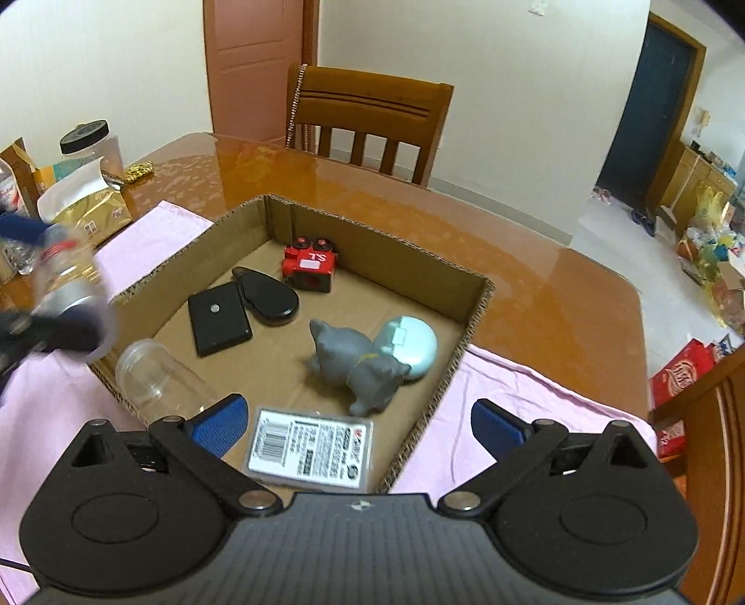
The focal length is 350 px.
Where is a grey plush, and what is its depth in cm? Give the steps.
Position in the image: (340, 360)
Opposite edges: (316, 346), (392, 398)
Apparent size = √((392 − 316)² + (398 − 346)²) = 92 px
True size ≈ 6.4 cm
Distance from the camera = focal length × true size / apparent size = 350 × 6.4 / 92 = 24.3 cm
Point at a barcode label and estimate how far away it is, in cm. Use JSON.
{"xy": [301, 448], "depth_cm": 22.3}
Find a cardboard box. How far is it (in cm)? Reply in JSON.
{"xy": [384, 278], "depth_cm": 33.7}
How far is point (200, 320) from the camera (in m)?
0.283
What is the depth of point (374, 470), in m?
0.224
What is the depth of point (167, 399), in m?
0.202
